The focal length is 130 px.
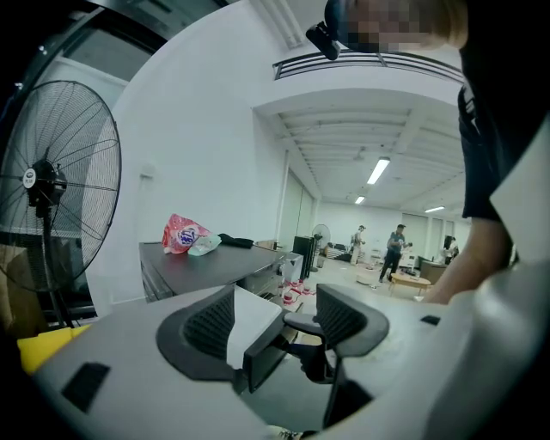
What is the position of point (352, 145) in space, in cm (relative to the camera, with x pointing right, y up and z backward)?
(145.9, 143.7, -205.5)

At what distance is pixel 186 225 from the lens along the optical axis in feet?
1.757

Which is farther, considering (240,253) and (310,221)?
(310,221)

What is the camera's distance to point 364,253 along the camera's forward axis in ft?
14.251

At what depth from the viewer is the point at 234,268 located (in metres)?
0.429

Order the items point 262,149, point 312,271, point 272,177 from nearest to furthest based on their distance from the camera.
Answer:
point 262,149, point 272,177, point 312,271

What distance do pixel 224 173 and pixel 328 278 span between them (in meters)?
3.131

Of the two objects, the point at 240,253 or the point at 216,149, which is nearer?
the point at 240,253

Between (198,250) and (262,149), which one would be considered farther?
(262,149)

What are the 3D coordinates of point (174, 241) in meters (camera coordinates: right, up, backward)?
(-0.413, -0.087, -0.445)

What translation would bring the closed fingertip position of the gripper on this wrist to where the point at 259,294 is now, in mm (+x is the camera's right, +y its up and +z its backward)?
(-74, -231, -346)

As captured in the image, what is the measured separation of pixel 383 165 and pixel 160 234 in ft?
10.472

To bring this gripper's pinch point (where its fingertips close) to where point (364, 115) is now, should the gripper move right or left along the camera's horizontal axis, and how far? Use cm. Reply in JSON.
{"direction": "right", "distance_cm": 124.5}

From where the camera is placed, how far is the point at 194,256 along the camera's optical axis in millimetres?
462

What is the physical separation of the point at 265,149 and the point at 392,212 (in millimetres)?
5368

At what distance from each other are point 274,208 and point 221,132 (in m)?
1.447

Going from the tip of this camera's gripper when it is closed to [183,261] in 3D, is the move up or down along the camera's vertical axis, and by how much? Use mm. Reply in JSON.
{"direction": "down", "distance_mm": 92}

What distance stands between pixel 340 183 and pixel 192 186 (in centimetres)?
427.6

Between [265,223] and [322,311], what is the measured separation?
1.941m

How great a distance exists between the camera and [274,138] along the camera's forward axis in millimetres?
1945

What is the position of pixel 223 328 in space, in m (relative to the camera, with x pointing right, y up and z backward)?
(-0.042, -0.086, -0.080)

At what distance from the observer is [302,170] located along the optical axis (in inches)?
131.23

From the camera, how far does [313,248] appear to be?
9.217ft

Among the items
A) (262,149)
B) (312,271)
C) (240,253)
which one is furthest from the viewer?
(312,271)

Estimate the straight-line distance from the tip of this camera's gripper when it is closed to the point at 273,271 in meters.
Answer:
0.496

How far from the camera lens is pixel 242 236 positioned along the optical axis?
157.2 centimetres

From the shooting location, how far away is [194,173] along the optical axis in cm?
91.3
